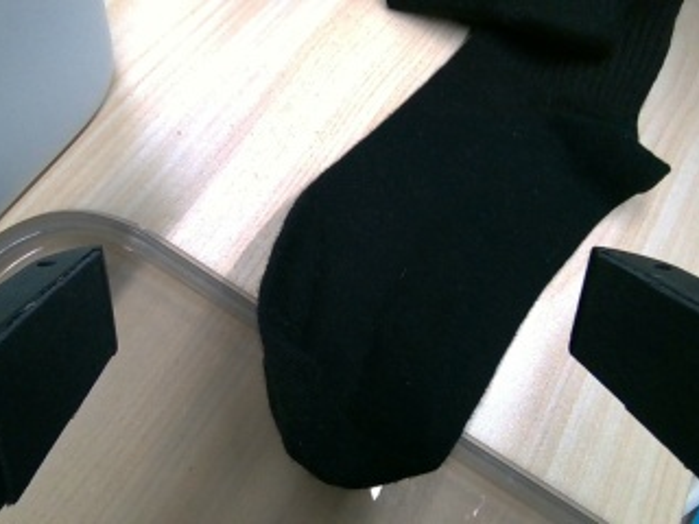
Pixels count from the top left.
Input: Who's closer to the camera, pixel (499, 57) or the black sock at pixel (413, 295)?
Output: black sock at pixel (413, 295)
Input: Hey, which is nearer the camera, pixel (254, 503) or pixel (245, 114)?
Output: pixel (254, 503)
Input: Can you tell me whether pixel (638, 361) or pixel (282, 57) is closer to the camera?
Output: pixel (638, 361)
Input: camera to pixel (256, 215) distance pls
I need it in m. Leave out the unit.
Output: 0.153
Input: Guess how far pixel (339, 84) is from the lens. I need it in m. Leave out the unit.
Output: 0.176
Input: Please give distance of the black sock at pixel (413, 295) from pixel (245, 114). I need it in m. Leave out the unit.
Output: 0.085
